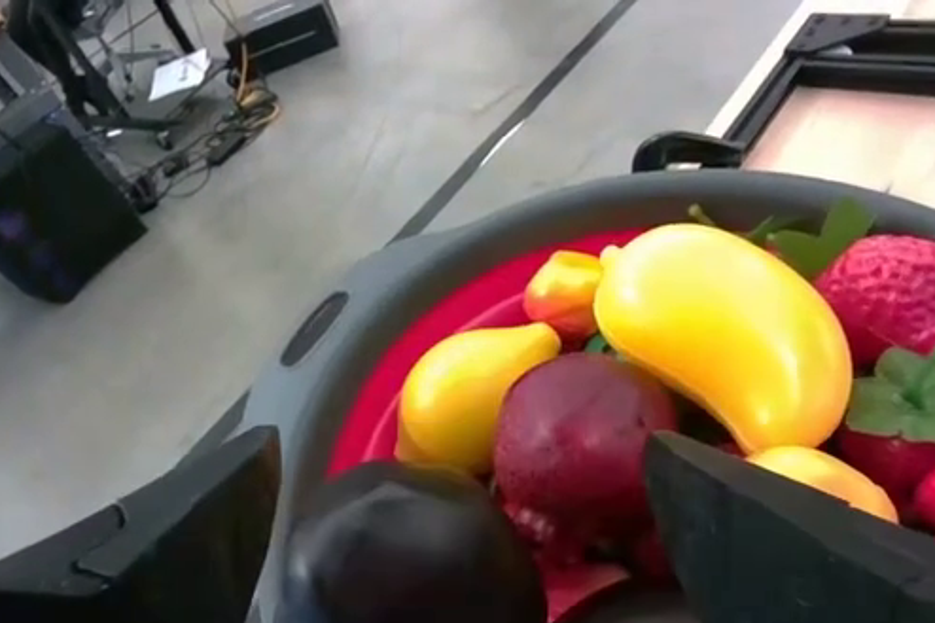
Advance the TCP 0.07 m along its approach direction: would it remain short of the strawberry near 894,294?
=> no
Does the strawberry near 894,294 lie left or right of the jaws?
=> right
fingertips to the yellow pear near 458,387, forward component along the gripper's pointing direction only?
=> 2.8 in
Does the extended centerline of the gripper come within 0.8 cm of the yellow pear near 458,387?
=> no
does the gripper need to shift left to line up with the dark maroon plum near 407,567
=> yes
